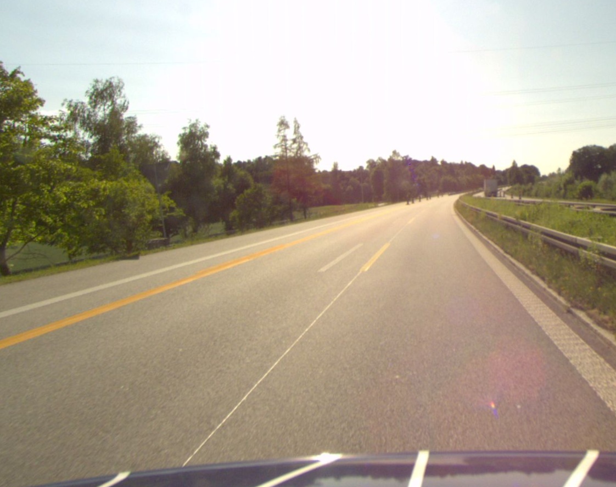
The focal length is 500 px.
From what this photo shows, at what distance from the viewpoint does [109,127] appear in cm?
5049

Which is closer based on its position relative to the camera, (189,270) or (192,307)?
(192,307)

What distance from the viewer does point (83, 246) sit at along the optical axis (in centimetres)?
2141

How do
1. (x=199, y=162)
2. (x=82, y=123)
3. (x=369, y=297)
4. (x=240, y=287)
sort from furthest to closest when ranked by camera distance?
(x=199, y=162) → (x=82, y=123) → (x=240, y=287) → (x=369, y=297)

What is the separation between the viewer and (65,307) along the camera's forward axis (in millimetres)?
9355

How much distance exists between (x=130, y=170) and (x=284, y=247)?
9967mm

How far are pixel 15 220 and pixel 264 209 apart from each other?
23286 mm

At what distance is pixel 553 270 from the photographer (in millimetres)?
7925

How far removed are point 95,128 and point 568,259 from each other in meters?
47.7

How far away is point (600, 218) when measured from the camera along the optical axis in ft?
32.1

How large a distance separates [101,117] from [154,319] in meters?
49.8

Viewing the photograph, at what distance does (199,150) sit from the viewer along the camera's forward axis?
67380 millimetres

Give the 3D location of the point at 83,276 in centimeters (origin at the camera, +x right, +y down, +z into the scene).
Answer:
(-486, 69, 1305)

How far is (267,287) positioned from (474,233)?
39.7ft

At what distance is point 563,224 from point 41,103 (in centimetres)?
1570

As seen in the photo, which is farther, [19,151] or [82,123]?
[82,123]

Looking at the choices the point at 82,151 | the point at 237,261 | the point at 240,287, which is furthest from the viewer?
the point at 82,151

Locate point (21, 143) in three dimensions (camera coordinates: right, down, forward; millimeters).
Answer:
(-9035, -3385, 18937)

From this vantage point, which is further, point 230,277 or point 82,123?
point 82,123

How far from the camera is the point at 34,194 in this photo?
17531 millimetres

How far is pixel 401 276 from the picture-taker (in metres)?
10.1

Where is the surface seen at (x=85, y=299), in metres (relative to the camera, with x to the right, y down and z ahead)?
(-3.65, 0.92, 9.93)

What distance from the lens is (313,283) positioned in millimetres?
10080
